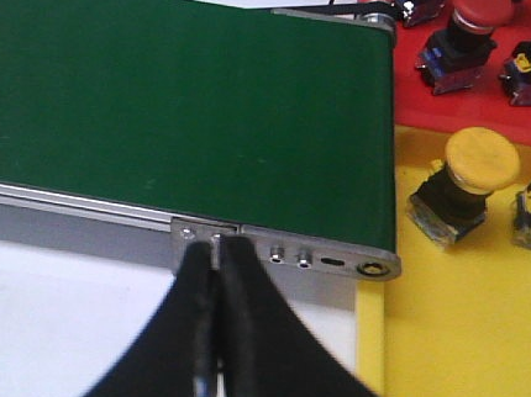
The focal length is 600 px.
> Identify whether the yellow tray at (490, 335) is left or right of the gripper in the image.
Looks like right.
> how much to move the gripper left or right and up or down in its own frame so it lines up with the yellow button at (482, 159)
You'd move 137 millimeters right and 57 millimeters down.
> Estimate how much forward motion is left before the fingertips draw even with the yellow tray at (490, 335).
Around 171 millimeters forward.
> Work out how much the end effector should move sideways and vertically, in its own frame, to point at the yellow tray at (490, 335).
Go 150 millimeters right and 156 millimeters down.
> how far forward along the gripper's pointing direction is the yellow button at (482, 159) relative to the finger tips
That'd be 187 millimeters.
